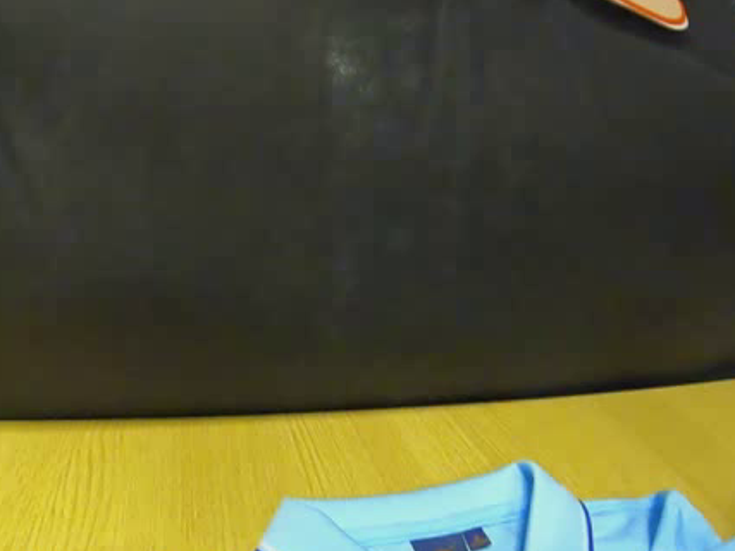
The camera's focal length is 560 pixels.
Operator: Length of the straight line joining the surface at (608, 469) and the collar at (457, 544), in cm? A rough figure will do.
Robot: Straight line: 14 centimeters.
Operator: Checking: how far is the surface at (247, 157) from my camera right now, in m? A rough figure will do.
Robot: Maybe 0.26 meters.
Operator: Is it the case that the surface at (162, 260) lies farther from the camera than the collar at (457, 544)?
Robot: Yes
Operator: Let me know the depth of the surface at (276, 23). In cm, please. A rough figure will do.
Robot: The surface at (276, 23) sits about 25 centimeters away.
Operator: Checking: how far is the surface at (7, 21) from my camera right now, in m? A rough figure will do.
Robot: Looks like 0.20 meters.
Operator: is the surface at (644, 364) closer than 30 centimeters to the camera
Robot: No
